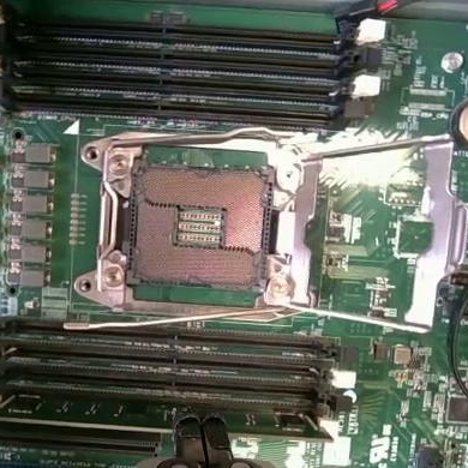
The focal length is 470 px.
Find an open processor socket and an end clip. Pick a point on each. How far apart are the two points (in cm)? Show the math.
Open processor socket: pixel (197, 229), depth ≈ 20.0 cm
End clip: pixel (333, 426), depth ≈ 19.1 cm
Offset in the image plane ≈ 9.8 cm
Depth offset = 20.0 − 19.1 = 0.9 cm
Total distance = √(offset in the image plane² + depth offset²) = √(9.8² + 0.9²) = 9.8 cm
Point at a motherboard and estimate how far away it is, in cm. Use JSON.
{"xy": [407, 396], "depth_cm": 20.5}
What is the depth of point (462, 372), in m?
0.203
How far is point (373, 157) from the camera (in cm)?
19.6
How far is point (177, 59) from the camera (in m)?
0.191
